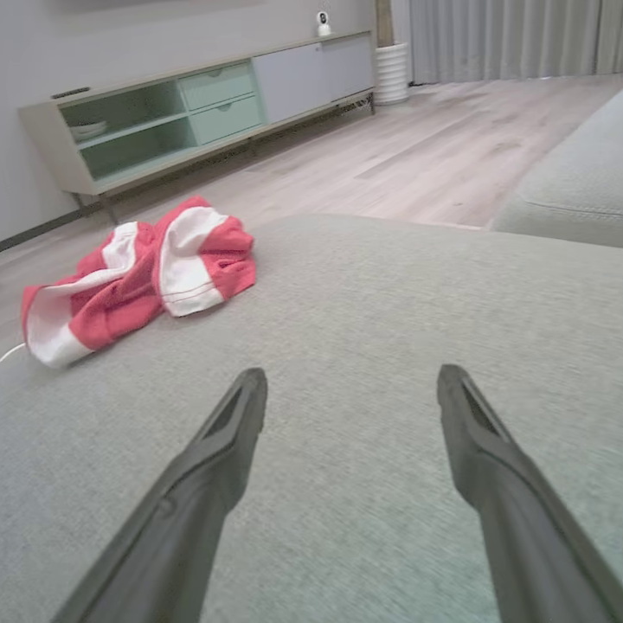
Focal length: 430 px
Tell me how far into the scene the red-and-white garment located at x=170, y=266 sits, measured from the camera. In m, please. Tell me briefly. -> The distance between the lens and the red-and-white garment located at x=170, y=266 is 0.318m.
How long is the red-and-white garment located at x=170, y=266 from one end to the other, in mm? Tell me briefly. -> The estimated length of the red-and-white garment located at x=170, y=266 is 175mm.
